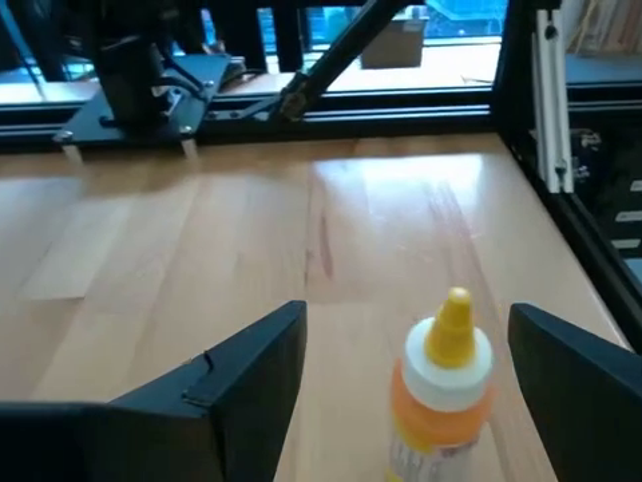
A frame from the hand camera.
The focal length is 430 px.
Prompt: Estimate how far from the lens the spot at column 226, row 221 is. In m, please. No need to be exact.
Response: 0.34

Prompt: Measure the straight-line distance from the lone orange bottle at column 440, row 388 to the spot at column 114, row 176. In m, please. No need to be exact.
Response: 0.37

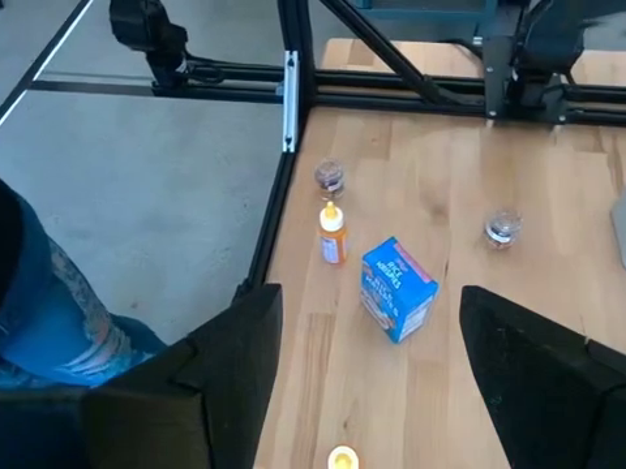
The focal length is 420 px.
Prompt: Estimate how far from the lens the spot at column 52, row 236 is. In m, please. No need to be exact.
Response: 1.68

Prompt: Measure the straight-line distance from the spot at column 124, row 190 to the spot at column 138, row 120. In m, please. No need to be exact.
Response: 0.40

